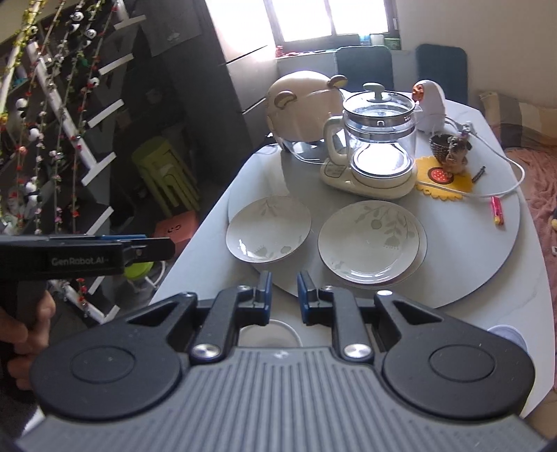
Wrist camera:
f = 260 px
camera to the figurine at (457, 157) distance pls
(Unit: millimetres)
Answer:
~489 mm
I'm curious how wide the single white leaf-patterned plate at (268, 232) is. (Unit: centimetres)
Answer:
~18.5 cm
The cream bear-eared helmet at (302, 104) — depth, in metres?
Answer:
~0.597 m
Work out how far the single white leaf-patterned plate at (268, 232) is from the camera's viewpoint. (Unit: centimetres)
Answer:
~55.9 cm
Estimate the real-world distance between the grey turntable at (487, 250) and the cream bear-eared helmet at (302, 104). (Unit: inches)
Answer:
~21.0 in
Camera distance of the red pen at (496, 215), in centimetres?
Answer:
~41.2 cm
